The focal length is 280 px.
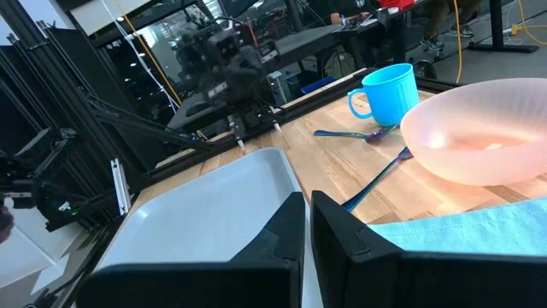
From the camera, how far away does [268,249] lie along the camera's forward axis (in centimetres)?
6.2

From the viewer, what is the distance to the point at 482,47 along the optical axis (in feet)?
9.75

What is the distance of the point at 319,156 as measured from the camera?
520 mm

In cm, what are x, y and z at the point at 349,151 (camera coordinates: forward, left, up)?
(49.2, -12.5, 0.7)

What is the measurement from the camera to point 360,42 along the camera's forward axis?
2.45 m

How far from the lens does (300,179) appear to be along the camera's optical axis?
1.576ft

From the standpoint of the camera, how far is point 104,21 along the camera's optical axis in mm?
3322

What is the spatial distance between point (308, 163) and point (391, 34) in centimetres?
244.9

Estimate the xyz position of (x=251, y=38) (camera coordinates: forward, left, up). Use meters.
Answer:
(0.569, 0.055, 0.241)

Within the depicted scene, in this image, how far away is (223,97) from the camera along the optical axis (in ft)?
1.84

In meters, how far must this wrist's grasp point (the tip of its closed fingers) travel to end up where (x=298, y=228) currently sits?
0.04

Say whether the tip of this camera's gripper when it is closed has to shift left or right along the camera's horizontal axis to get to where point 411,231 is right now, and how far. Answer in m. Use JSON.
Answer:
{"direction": "right", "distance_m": 0.128}

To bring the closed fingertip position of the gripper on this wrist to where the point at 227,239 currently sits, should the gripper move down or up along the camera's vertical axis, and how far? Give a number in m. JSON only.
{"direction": "down", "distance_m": 0.105}

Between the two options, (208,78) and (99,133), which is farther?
(99,133)

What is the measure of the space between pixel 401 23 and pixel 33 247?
3.38m

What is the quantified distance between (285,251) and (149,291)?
0.03 meters

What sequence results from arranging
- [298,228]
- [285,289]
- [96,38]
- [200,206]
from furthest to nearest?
[96,38], [200,206], [298,228], [285,289]

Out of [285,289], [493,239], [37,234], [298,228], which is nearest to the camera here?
[285,289]

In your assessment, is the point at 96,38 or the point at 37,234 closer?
the point at 37,234

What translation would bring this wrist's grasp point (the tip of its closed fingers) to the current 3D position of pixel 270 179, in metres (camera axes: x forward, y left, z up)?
(0.408, 0.025, -0.025)

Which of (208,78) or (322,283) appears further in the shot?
(208,78)

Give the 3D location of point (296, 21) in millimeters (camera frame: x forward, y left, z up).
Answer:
(1472, -95, 710)

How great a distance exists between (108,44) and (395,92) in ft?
12.91

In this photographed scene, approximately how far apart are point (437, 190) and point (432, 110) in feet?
0.40

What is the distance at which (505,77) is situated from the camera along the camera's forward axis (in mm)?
2271

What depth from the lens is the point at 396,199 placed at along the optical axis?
34.5cm

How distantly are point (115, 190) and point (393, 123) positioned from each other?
0.71m
